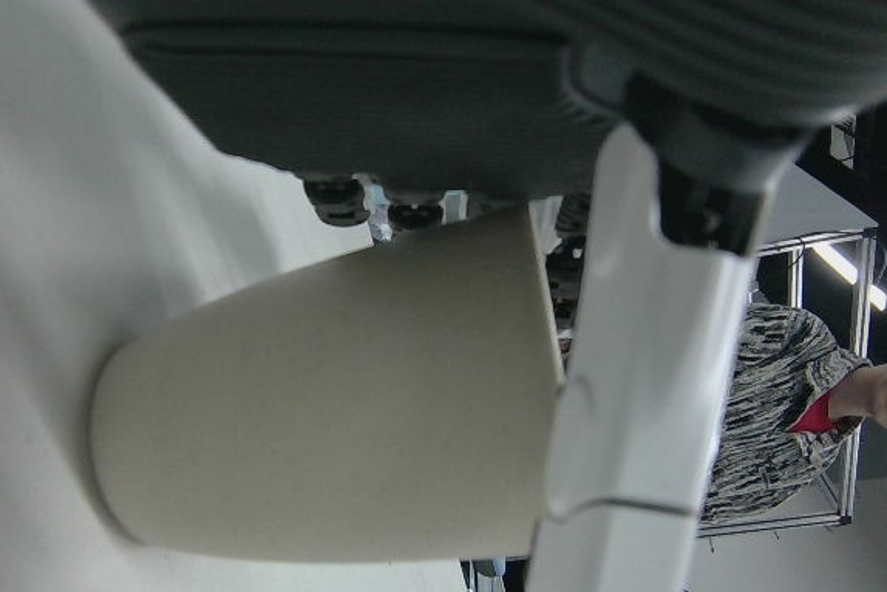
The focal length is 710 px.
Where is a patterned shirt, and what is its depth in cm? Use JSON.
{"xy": [790, 359], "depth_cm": 145.3}
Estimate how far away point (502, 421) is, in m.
0.12
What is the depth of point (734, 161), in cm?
6.6
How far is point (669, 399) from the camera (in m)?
0.08
